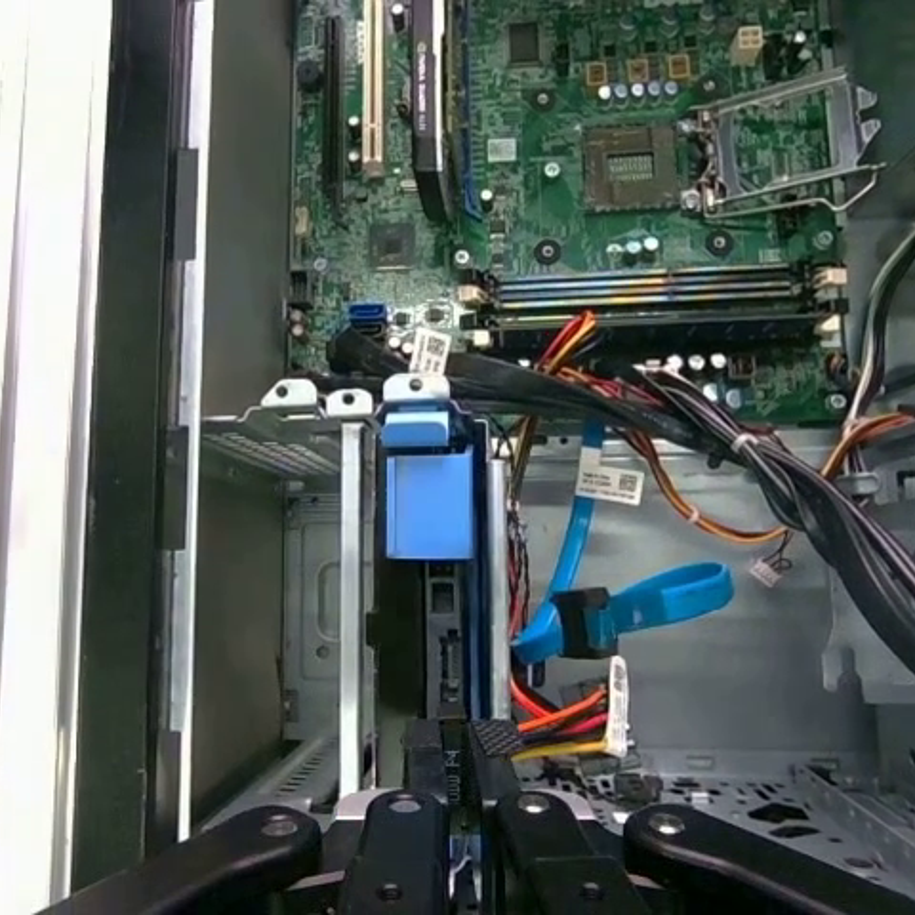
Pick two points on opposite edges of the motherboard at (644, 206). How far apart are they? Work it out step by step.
Real size ≈ 24.4 cm
Endpoints: (293, 196), (838, 213)
Size in pixels = √((838 - 293)² + (213 - 196)²) = 545 px
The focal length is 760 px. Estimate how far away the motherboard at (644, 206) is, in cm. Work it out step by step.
Depth = focal length · real size / size in pixels = 760 · 24.4 / 545 = 34.0 cm
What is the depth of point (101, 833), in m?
0.178
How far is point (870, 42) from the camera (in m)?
0.307
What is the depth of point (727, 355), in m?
0.320
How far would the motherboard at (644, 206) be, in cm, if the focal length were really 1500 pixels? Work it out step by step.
Depth = focal length · real size / size in pixels = 1500 · 24.4 / 545 = 67.2 cm
